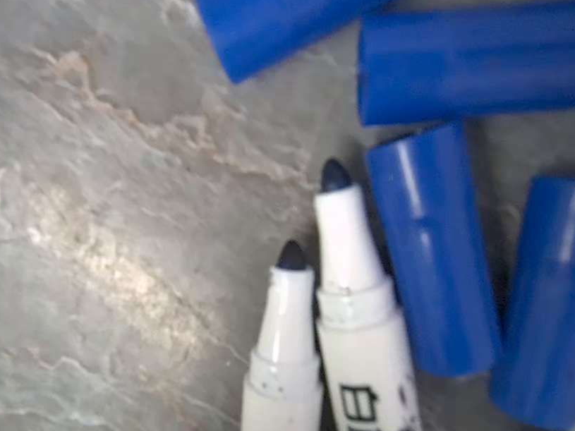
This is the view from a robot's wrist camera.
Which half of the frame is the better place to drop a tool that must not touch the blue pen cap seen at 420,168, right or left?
Left.
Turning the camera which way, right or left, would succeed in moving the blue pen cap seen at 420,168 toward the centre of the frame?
Right.
